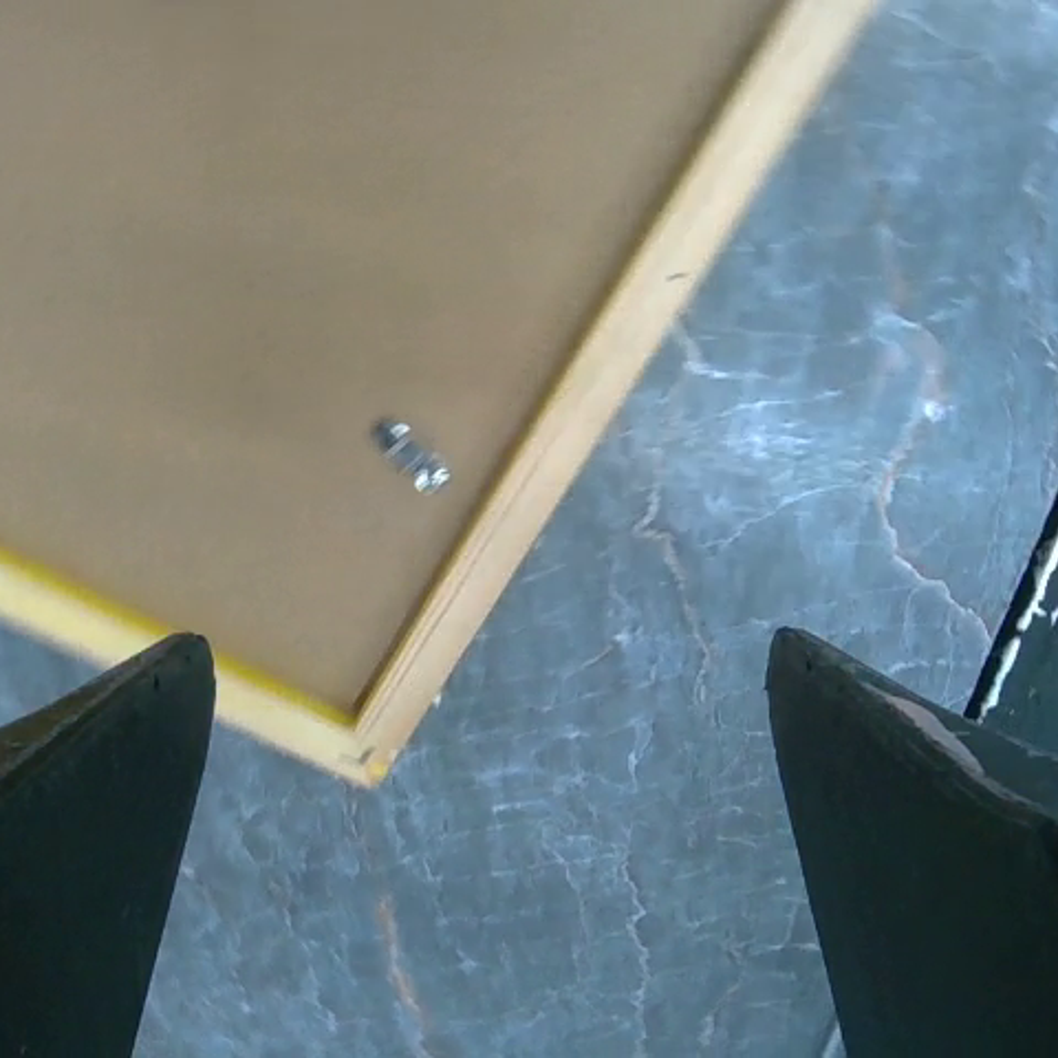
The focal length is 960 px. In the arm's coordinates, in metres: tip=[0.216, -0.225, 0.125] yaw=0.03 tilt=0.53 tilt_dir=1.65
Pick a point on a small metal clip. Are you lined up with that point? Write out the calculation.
Small metal clip: pixel (417, 461)
Spot straight below the gripper: (503, 461)
Offset right in the picture ≈ -0.023 m
Offset up in the picture ≈ 0.000 m
Picture right, in the arm's axes = (cos(yaw), sin(yaw)) = (cos(0.03), sin(0.03)) = (1.000, 0.030)
Picture up, in the arm's axes = (-sin(yaw), cos(yaw)) = (-0.030, 1.000)
Move = offset right × picture right + offset up × picture up = -0.023 × (1.000, 0.030) + 0.000 × (-0.030, 1.000) = (-0.023, -0.001) m
New position = tip + move = (0.216, -0.225) + (-0.023, -0.001) = (0.193, -0.226) m
Distance to move = √((-0.023)² + (-0.001)²) = 0.023 m
Lined up (within 0.02 m)? 0.023 ≥ 0.02, so no
